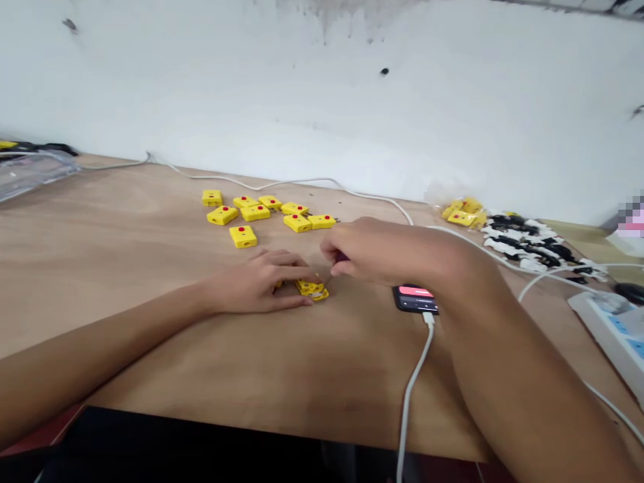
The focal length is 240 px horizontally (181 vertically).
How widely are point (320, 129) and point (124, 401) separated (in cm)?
64.0

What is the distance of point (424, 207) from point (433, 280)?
513mm

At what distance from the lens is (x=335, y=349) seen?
26.2cm

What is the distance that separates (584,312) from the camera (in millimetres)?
353

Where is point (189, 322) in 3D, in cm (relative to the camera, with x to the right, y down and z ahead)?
(-14.0, 11.3, 24.7)

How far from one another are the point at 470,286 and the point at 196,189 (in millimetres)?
567

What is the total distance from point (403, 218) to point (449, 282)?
0.434 metres

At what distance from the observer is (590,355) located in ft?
1.023

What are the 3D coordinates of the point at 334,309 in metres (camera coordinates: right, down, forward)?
(0.016, 0.118, 0.311)

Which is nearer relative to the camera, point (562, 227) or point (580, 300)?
point (580, 300)

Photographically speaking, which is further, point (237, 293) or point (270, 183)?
point (270, 183)

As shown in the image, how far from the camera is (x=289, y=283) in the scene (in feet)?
1.120

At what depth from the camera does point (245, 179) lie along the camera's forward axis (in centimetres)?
60.6

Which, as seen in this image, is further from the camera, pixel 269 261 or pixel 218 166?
pixel 218 166

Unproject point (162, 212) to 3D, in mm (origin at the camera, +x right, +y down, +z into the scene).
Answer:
(-299, -71, 450)

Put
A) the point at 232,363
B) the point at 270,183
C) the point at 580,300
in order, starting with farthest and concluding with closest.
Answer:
the point at 270,183
the point at 580,300
the point at 232,363

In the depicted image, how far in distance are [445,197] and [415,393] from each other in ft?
1.825

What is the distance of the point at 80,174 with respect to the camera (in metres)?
0.539

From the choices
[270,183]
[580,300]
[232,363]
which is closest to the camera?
[232,363]

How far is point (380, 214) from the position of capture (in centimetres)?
54.9

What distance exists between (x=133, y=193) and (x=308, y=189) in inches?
14.70

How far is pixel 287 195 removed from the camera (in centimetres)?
56.7

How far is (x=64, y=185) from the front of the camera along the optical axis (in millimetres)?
498
